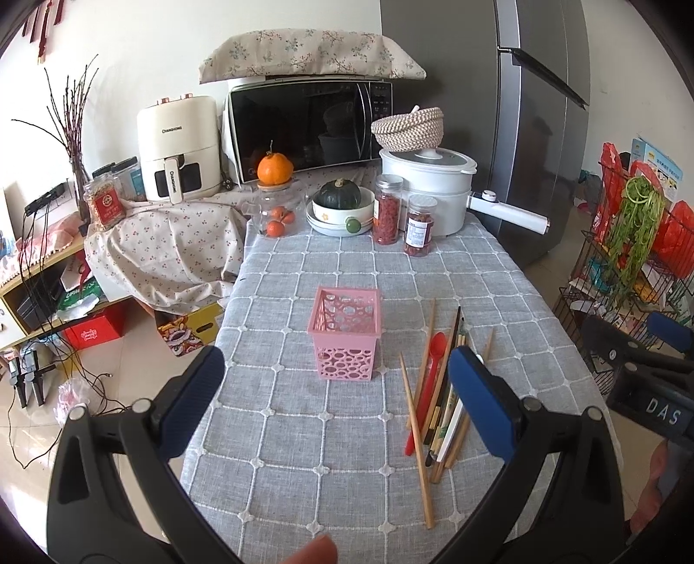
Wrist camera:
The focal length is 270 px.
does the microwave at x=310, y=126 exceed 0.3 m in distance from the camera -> yes
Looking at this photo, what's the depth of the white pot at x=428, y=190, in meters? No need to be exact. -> 0.51 m
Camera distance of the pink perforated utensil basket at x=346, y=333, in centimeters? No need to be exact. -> 27 cm
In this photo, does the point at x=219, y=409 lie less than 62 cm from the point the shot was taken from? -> yes
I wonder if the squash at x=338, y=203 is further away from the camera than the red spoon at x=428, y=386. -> yes
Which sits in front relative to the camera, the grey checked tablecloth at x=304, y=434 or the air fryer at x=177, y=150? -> the grey checked tablecloth
